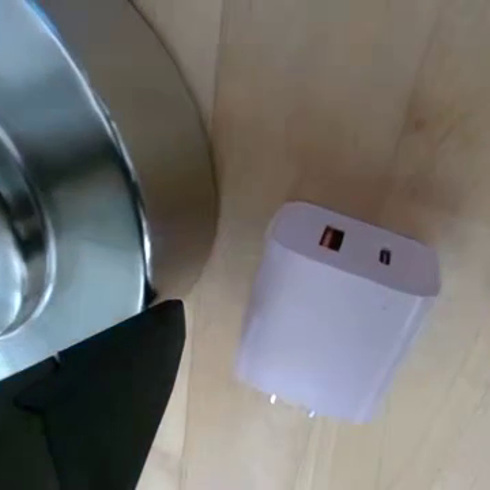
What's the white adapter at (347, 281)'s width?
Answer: 1.5 inches.
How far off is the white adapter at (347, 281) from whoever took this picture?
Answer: 3.7 inches.
